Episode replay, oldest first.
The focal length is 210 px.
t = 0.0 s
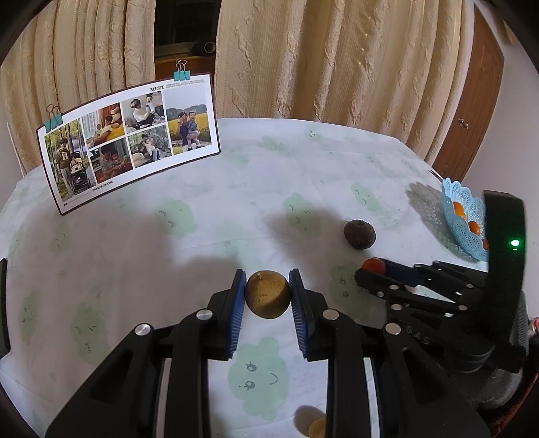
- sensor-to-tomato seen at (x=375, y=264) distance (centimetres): 18.1
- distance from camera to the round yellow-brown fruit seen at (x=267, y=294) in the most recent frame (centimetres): 10.6
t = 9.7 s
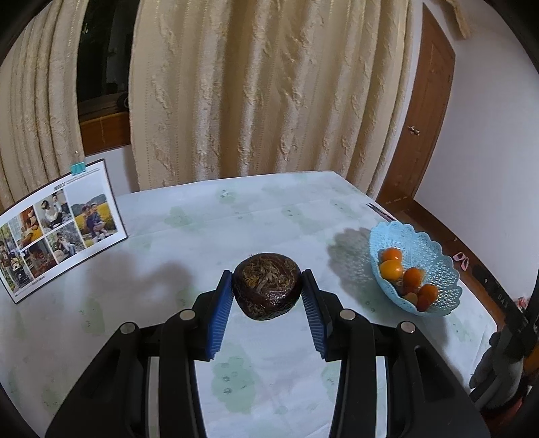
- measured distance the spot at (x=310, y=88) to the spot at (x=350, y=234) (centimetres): 61.5
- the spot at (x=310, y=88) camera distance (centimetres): 67.6
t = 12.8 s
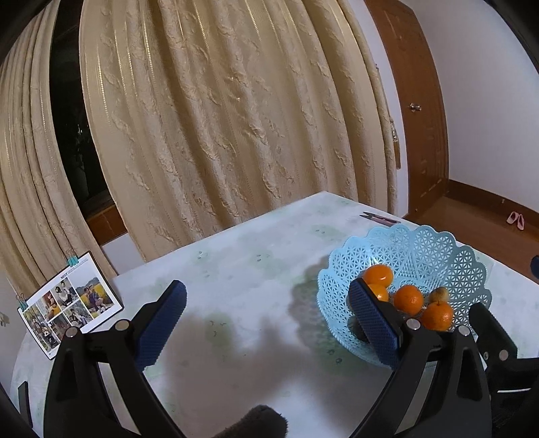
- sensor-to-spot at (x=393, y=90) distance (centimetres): 95.5
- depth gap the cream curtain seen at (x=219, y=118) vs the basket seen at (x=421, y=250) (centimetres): 40.6
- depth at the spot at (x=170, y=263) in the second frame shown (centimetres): 28.4
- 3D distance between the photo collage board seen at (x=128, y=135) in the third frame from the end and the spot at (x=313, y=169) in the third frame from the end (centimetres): 29.9
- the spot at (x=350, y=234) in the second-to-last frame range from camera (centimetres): 39.9
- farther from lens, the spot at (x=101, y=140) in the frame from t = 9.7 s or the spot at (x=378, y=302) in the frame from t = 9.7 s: spot at (x=101, y=140) in the frame from t = 9.7 s
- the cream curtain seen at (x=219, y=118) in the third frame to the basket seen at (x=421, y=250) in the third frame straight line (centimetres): 69.0
